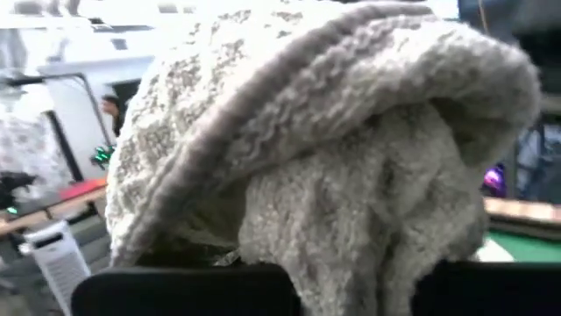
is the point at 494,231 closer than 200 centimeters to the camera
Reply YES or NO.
YES
